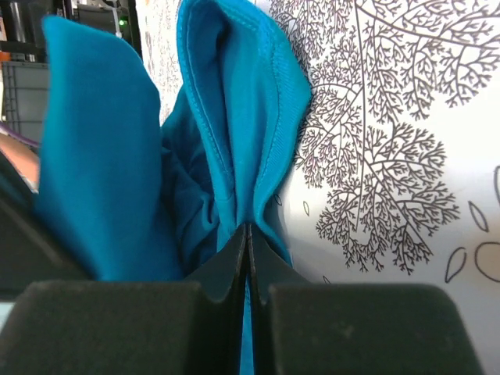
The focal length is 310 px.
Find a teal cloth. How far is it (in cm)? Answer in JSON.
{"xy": [143, 198], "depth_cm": 13.2}
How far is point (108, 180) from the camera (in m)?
0.116
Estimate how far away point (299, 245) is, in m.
0.120
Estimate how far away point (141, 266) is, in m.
0.129
